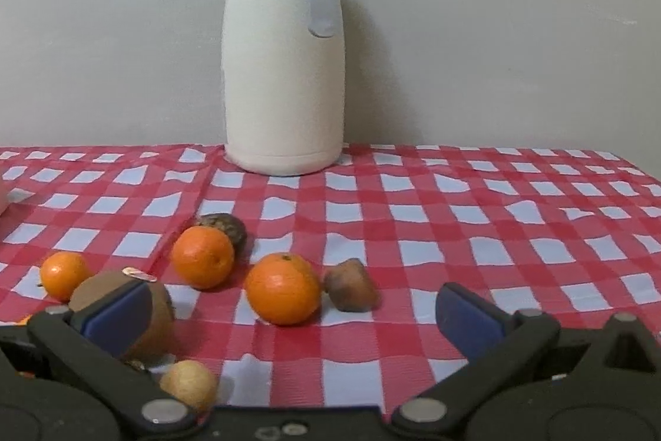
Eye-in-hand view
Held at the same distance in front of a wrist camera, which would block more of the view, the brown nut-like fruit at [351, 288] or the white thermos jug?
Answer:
The white thermos jug.
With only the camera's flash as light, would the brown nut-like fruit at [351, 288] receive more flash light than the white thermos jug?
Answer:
Yes.
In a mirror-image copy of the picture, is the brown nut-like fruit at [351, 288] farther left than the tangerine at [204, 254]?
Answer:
Yes.
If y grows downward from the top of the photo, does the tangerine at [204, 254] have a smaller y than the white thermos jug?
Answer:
No.
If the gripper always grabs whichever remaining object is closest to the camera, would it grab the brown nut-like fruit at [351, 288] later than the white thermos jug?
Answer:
No.
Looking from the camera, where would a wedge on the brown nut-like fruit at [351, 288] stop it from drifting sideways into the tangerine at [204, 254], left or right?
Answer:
Left.
